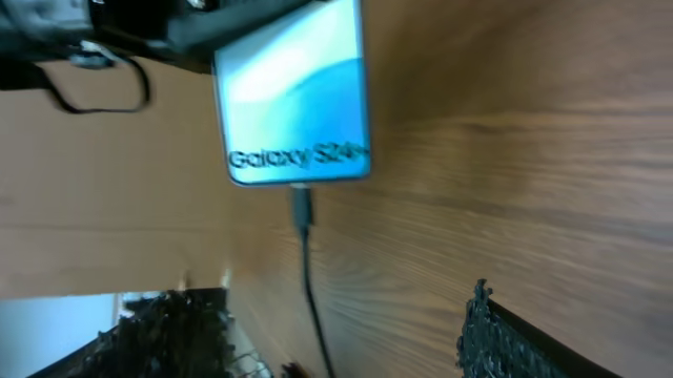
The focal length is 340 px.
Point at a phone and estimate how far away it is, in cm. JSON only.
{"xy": [290, 87], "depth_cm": 16.3}
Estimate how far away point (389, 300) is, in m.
0.364
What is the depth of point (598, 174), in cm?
21.2
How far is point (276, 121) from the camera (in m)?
0.167
